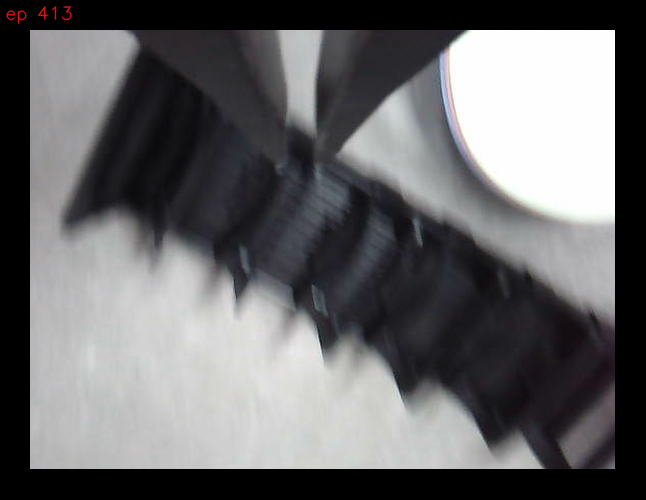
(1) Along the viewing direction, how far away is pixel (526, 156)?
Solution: around 33.2 centimetres
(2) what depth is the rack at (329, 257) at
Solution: around 33.8 centimetres
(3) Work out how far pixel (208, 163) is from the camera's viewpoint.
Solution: around 31.6 centimetres
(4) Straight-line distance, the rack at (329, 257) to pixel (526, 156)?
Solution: around 15.5 centimetres
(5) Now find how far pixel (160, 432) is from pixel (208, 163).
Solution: around 25.3 centimetres
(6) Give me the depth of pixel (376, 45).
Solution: around 7.1 centimetres
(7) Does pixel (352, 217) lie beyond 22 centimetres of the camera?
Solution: yes
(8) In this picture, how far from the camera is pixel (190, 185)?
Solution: around 31.4 centimetres
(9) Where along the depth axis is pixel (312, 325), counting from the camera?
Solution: around 37.7 centimetres
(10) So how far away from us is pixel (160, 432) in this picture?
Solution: around 40.7 centimetres
